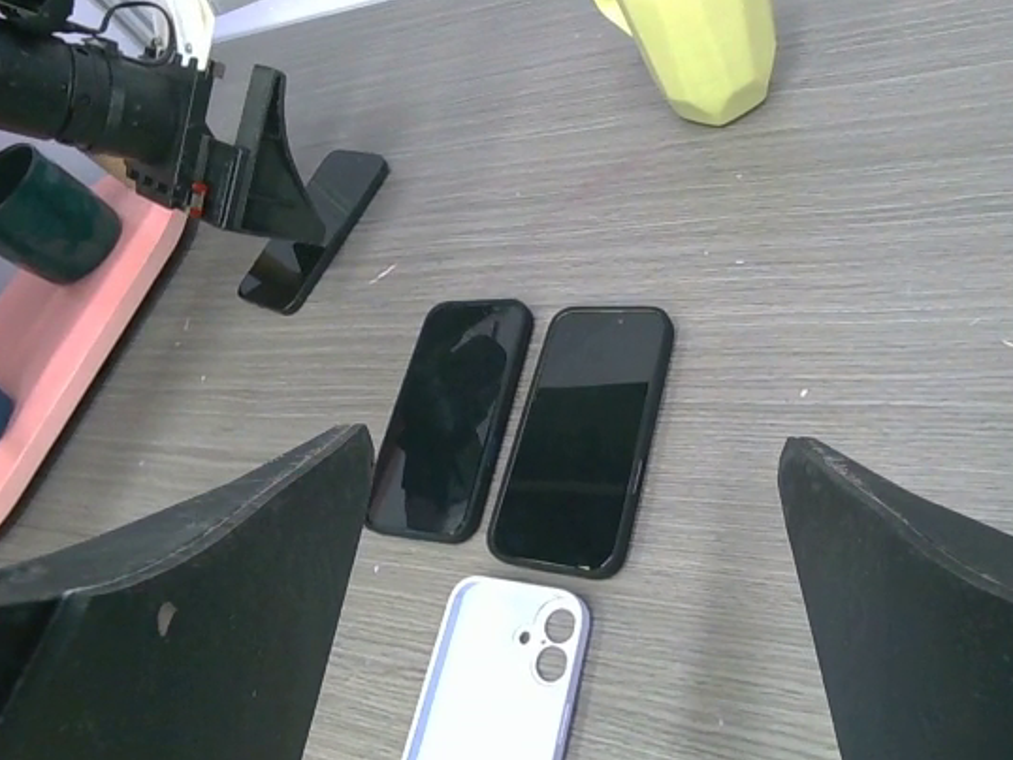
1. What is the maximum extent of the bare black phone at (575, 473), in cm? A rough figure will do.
About 15 centimetres
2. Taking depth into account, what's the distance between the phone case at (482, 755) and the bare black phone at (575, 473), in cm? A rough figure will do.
About 14 centimetres
